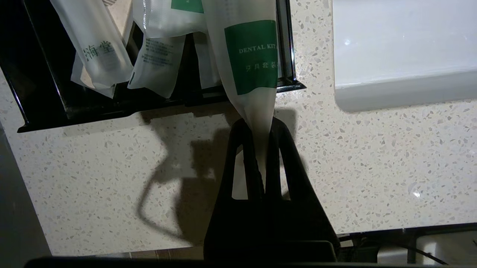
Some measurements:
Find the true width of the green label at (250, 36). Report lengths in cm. I'd estimate 2.1 centimetres.
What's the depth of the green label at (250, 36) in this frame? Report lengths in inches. Its depth is about 4.0 inches.
